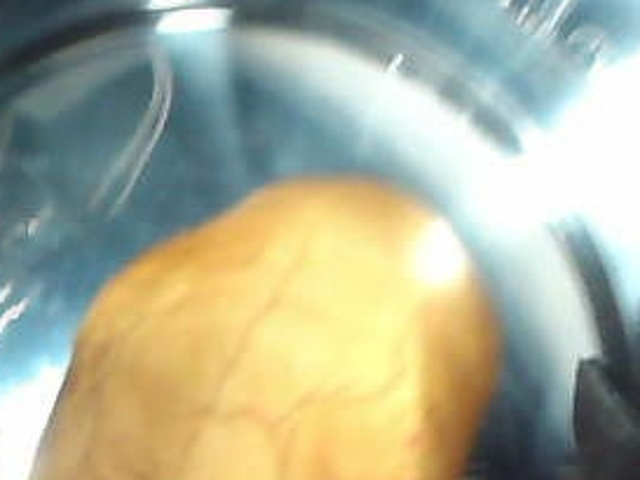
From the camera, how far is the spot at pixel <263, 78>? Depth: 7 in.
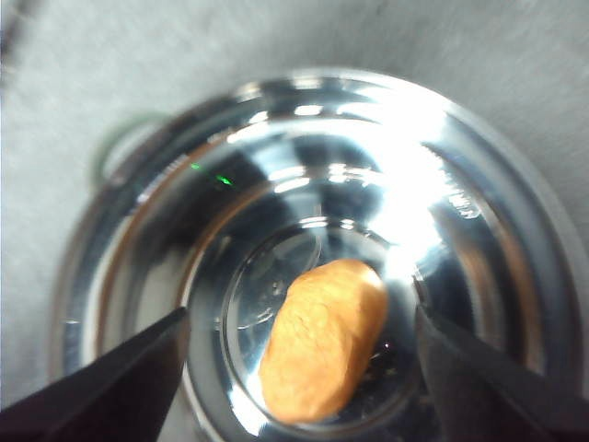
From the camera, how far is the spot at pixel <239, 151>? Depth: 10 in.
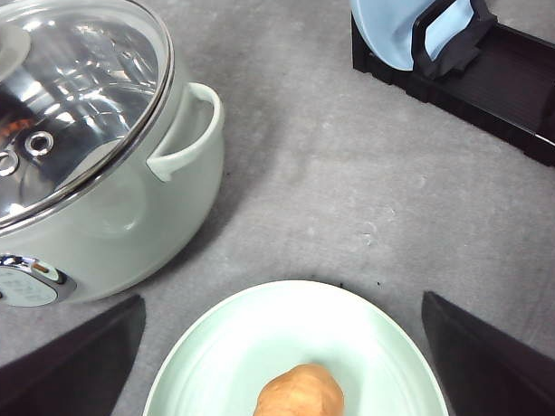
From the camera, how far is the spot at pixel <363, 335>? Depth: 12 in.
